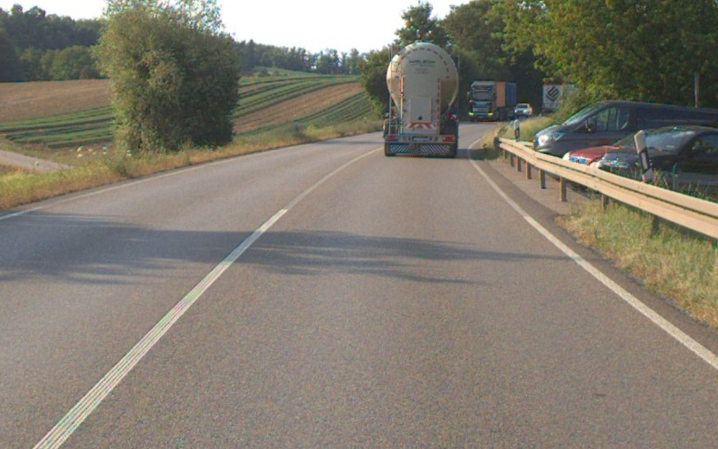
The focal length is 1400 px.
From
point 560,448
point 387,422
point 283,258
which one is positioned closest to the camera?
point 560,448

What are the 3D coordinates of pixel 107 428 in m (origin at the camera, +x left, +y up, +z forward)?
(1.21, -0.93, 6.83)

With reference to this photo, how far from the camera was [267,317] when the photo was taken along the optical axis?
10555 mm

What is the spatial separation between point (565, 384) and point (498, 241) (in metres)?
8.90

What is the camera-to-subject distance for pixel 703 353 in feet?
30.1

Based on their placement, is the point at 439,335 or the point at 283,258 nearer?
the point at 439,335

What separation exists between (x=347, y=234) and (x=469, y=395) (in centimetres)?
983

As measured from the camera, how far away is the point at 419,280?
1287cm

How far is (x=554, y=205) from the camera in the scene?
2383 centimetres

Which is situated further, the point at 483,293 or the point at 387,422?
the point at 483,293

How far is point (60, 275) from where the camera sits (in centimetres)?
1312

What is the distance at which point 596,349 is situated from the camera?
9.17 m

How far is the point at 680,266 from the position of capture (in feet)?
44.2

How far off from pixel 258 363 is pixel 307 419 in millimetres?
1556

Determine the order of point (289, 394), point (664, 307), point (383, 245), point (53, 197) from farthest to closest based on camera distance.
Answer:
point (53, 197)
point (383, 245)
point (664, 307)
point (289, 394)

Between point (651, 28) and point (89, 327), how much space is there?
111ft

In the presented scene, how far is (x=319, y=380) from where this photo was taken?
801cm

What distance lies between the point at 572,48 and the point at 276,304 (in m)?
32.6

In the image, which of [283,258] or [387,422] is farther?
[283,258]

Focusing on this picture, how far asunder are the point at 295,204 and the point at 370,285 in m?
10.3

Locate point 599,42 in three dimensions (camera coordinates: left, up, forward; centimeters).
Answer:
(-735, 528, 4237)

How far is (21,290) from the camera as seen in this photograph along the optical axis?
11998mm

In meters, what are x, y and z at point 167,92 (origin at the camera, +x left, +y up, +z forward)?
(9.38, 6.17, 68.36)
